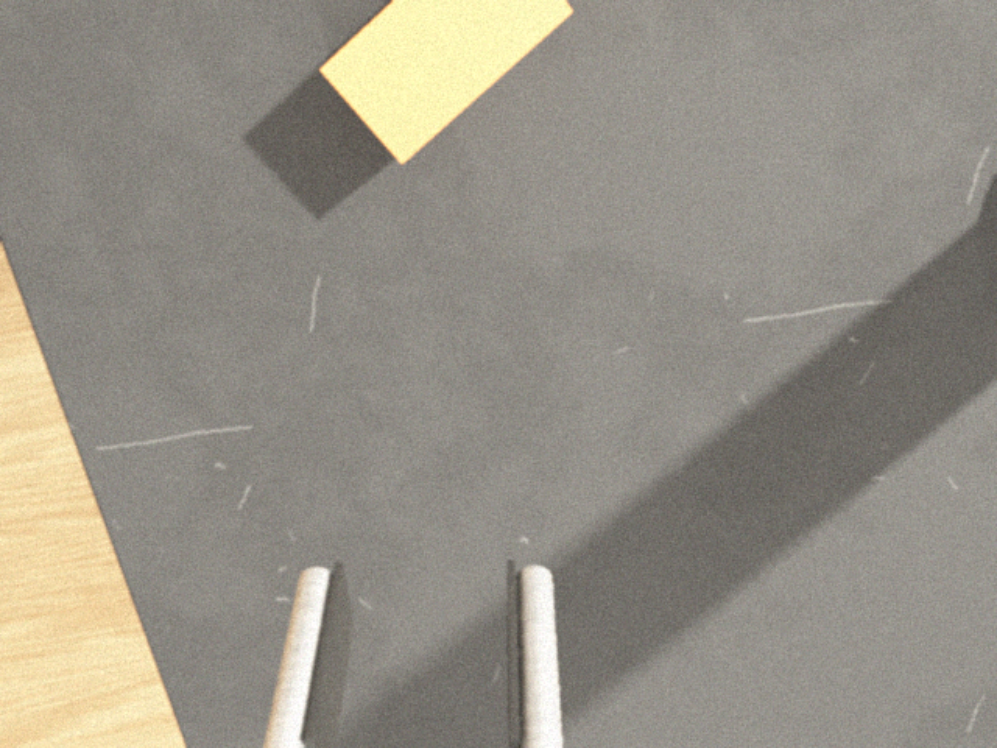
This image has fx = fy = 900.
Input: Tell me the sideways offset of the spot at pixel (505, 435) relative to the end effector.
Output: right: 1.3cm
Input: Tell me the sideways offset of the spot at pixel (368, 712) relative to the end effector.
Output: left: 4.7cm
Input: Tell me the sideways offset of the spot at pixel (669, 726) relative to the end effector.
Output: right: 8.8cm
Input: How much reach is still needed along the approach axis to get level with the block?
Output: 20.0cm
Input: What's the approach-axis offset to the spot at pixel (368, 712) from the fingertips?
Output: 14.0cm
